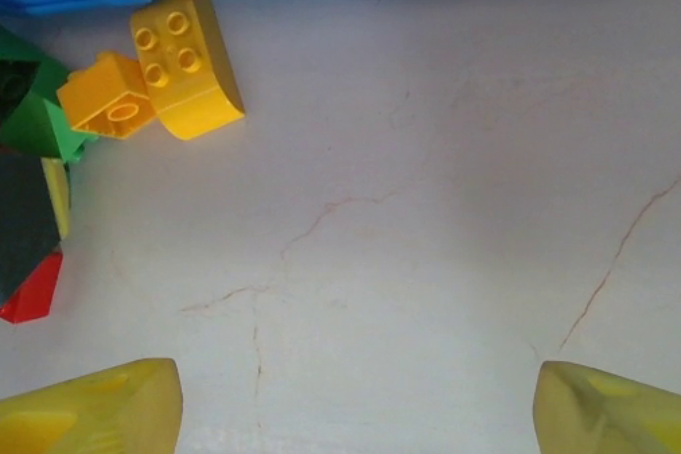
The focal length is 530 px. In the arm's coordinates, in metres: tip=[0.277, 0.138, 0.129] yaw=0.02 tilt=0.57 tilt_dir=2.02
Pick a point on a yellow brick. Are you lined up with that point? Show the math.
Yellow brick: pixel (179, 42)
Where the gripper would land: (433, 296)
Error right in the image ≈ -0.100 m
Error up in the image ≈ 0.102 m
Image right, in the arm's axes = (cos(yaw), sin(yaw)) = (cos(0.02), sin(0.02)) = (1.000, 0.020)
Image up, in the arm's axes = (-sin(yaw), cos(yaw)) = (-0.020, 1.000)
Move = error right * image right + error up * image up = -0.100 * (1.000, 0.020) + 0.102 * (-0.020, 1.000) = (-0.102, 0.100) m
New position = tip + move = (0.277, 0.138) + (-0.102, 0.100) = (0.175, 0.238) m
Length of the move = sqrt((-0.102)^2 + 0.100^2) = 0.143 m
Lined up (within 0.02 m)? 0.143 >= 0.02, so no
